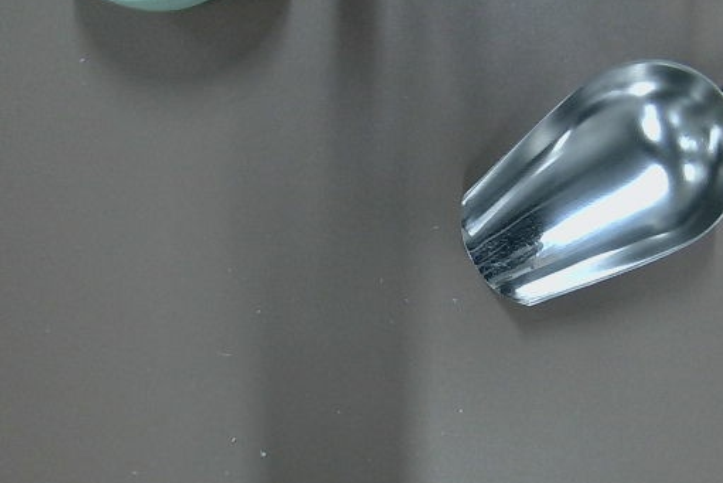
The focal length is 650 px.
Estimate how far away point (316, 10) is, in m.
0.385
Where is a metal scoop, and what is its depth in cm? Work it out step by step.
Position in the image: (603, 184)
Endpoints: (637, 62), (717, 222)
Apparent size = √((717 − 637)² + (222 − 62)²) = 179 px
Real size ≈ 9.1 cm
Depth = focal length × real size ÷ apparent size = 650 × 9.1 ÷ 179 = 33.0 cm
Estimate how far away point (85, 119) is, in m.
0.398
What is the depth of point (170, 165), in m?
0.392
